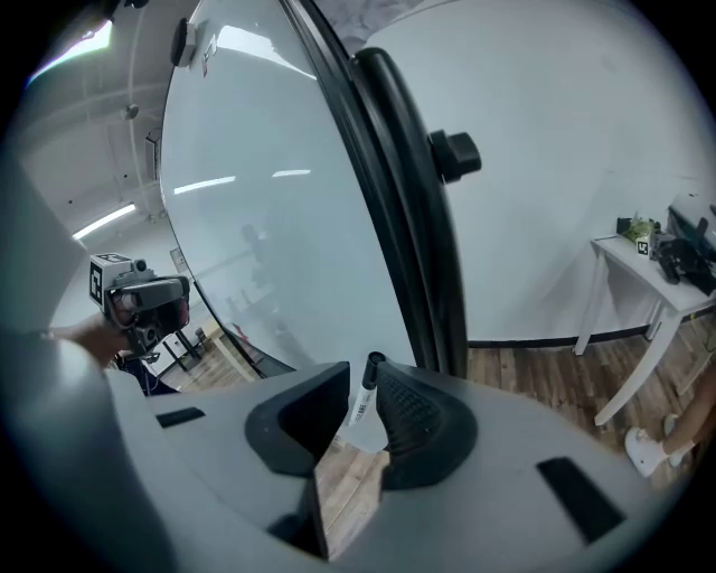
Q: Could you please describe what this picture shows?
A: A fisheye view from a gripper holding a marker-like object in front of a large glossy whiteboard, with a white table by the wall on the right and a second device held by a hand on the left.
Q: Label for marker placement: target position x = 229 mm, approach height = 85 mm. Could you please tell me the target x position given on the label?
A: 229 mm
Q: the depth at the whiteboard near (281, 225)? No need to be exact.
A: 132 millimetres
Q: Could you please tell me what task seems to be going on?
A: A gripper seems to be handling a marker at a whiteboard.
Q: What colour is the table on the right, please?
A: White.
